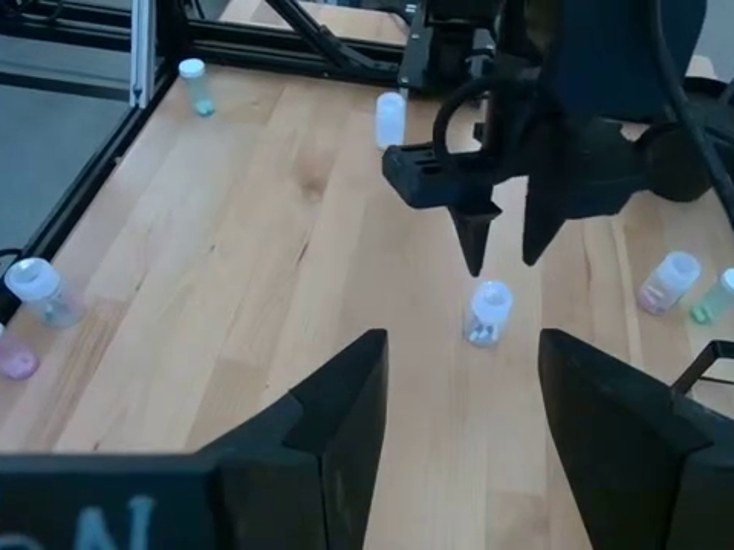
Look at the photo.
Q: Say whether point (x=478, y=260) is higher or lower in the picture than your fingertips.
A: higher
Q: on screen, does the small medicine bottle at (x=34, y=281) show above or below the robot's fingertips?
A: above
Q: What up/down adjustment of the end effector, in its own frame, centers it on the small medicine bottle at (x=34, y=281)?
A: 0.088 m down
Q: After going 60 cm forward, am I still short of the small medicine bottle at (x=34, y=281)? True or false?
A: false
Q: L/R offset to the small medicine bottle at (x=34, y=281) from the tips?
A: 0.313 m to the left
